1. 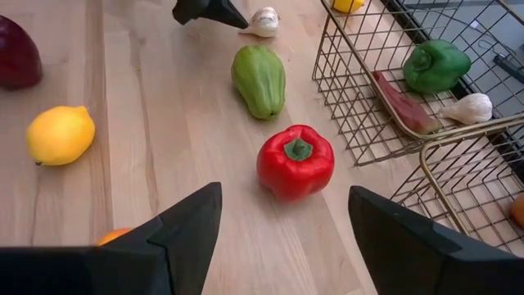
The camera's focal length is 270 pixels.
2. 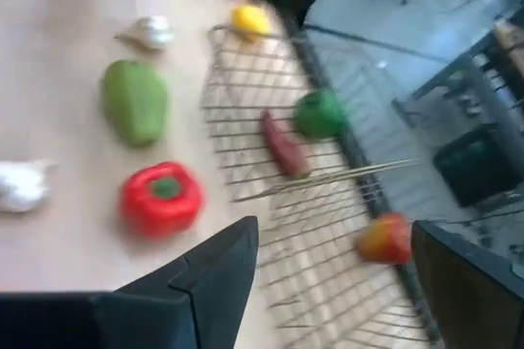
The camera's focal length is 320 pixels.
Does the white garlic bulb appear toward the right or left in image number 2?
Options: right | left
left
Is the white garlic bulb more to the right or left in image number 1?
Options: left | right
right
